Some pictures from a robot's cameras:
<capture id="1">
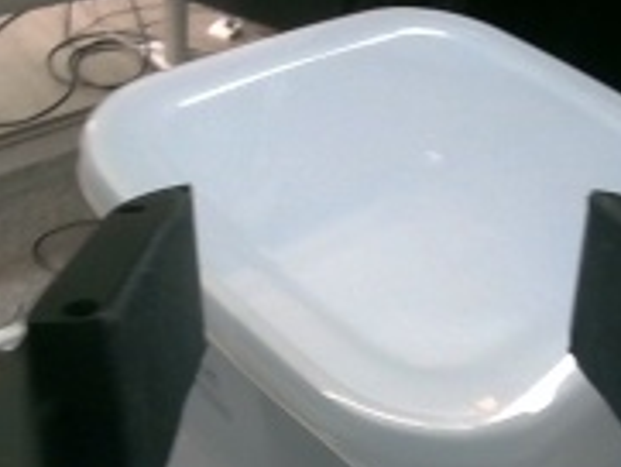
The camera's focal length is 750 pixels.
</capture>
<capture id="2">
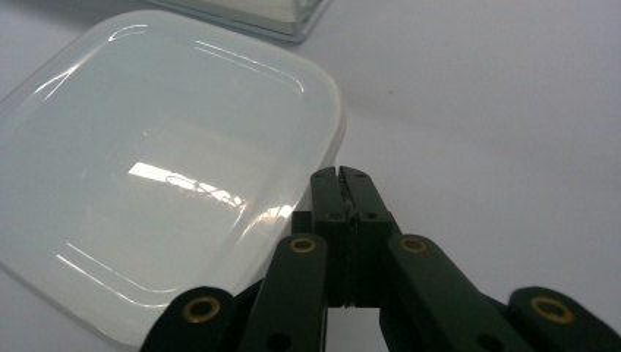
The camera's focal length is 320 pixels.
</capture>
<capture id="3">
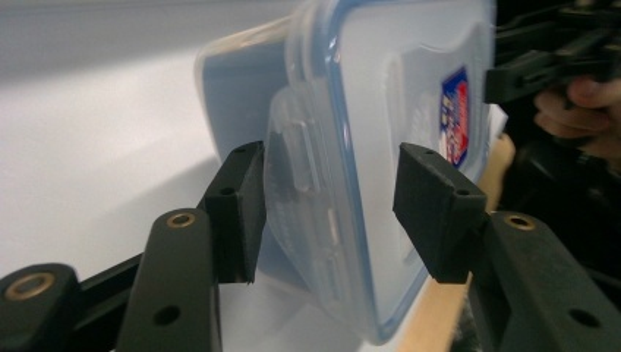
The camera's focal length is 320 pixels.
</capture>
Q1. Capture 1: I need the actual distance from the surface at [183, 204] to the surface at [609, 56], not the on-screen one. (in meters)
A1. 1.307

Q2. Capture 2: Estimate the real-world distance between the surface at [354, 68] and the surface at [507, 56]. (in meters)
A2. 0.100

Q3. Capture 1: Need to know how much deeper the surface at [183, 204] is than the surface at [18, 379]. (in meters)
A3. 0.036

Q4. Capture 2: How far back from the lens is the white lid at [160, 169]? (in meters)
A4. 0.185

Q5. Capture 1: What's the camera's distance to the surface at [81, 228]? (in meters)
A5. 1.545

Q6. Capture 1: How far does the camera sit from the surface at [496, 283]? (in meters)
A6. 0.230

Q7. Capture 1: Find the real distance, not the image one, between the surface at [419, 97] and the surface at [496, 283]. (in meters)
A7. 0.094

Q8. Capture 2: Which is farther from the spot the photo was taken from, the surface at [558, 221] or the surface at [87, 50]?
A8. surface at [87, 50]

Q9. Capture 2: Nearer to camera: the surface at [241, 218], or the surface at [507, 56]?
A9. surface at [241, 218]

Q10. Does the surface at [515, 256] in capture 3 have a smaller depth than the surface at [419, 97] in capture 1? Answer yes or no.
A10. yes

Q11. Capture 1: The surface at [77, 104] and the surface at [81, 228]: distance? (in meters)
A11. 0.431

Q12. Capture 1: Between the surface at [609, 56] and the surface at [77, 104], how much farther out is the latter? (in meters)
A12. 0.572

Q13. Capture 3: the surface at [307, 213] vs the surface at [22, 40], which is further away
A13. surface at [22, 40]

